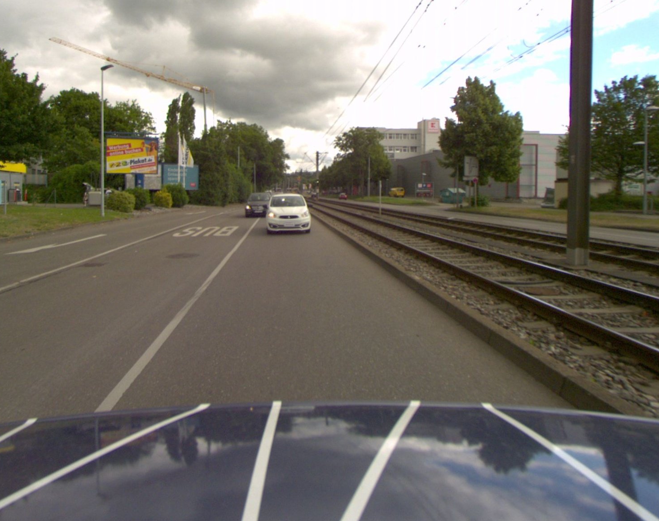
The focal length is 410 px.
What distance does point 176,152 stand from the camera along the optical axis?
138 feet

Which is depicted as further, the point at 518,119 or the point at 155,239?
the point at 518,119

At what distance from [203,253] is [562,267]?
336 inches

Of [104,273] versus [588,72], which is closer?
[588,72]

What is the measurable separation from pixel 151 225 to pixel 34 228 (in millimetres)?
6005

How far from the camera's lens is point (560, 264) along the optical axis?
9260 mm

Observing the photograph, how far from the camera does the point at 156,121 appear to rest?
202 feet

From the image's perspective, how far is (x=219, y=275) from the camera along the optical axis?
8322 millimetres

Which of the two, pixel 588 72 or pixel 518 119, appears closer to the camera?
pixel 588 72

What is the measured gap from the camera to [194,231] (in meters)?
17.5

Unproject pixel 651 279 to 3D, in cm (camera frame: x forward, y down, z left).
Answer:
(807, 23, -550)

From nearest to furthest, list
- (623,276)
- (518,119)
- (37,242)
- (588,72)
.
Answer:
(588,72), (623,276), (37,242), (518,119)

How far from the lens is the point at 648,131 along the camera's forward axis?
24.4m

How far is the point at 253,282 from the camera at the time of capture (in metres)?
7.71

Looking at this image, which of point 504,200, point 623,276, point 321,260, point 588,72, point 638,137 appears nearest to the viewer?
point 588,72

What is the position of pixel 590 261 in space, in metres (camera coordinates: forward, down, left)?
(9.37, -0.07, -5.31)

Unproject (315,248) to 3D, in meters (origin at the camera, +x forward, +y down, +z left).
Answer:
(12.03, -0.39, 0.50)

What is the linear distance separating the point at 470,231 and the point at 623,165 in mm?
19447

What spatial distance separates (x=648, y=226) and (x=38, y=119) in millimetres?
29763

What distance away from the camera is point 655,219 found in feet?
73.0

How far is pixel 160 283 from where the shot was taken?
763cm

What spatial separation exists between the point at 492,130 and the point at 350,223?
20.9m

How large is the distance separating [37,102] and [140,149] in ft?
30.8
